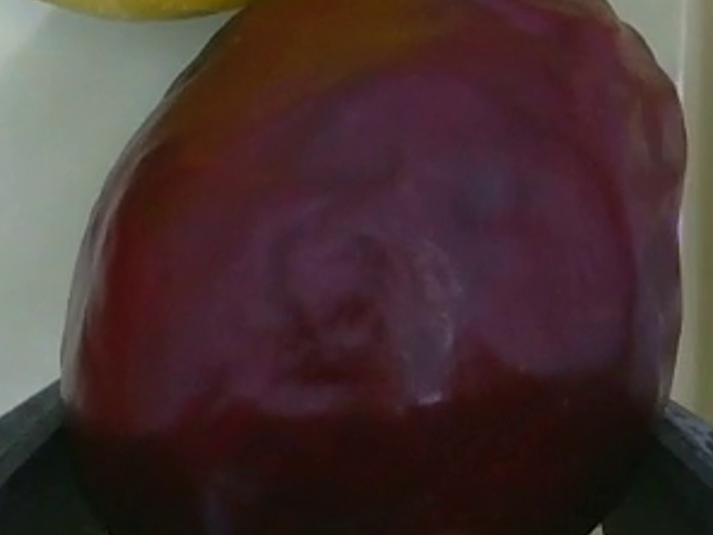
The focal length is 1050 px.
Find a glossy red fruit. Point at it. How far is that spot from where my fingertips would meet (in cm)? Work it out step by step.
Where the fingertips would meet: at (358, 399), depth ≈ 14.6 cm
Glossy red fruit: at (374, 321), depth ≈ 9.4 cm
Ahead = object depth − fingertip depth = 9.4 − 14.6 = -5.2 cm
Right of the fingertips ≈ 0.2 cm
Down from the fingertips ≈ -2.0 cm
Straight-line distance = √(ahead² + right² + down²) = √((-5.2)² + 0.2² + (-2.0)²) = 5.6 cm
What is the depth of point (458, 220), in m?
0.096
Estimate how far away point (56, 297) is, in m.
0.167
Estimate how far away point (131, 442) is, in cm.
9.8
